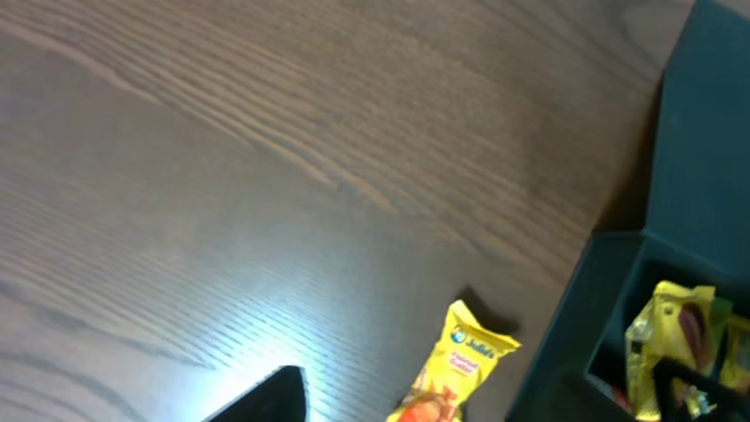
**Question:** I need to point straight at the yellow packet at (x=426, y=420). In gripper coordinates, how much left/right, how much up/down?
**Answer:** right 0.1 centimetres, down 20.5 centimetres

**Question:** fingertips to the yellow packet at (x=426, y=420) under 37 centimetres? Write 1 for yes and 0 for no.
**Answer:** 1

